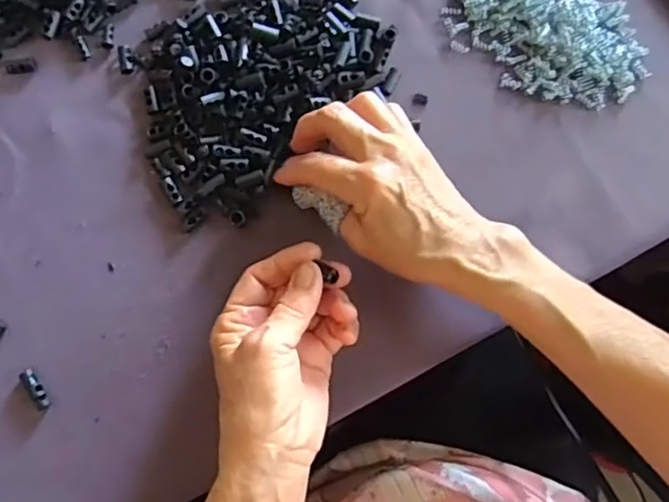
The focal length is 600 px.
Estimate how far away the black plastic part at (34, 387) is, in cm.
35.7
